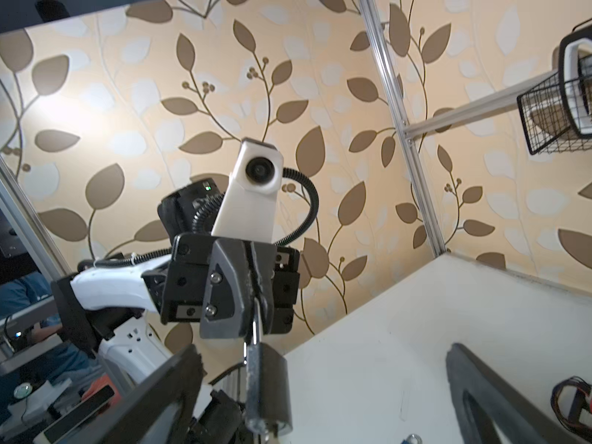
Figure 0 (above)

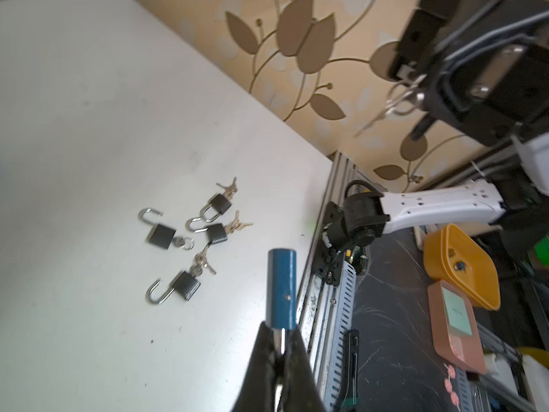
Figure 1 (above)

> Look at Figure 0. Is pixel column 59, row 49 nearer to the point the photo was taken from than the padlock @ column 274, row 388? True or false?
false
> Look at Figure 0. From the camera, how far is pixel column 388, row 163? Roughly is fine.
roughly 829 millimeters
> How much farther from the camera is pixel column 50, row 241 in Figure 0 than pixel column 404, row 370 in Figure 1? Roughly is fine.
203 millimeters
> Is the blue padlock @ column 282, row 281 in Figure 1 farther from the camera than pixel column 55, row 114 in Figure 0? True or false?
false
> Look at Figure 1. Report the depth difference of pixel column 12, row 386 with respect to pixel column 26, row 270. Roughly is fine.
roughly -42 millimeters
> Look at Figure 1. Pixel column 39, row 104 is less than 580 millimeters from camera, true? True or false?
true
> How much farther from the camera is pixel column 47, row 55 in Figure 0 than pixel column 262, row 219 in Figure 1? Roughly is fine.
161 millimeters
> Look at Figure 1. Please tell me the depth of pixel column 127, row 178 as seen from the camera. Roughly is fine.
roughly 383 millimeters
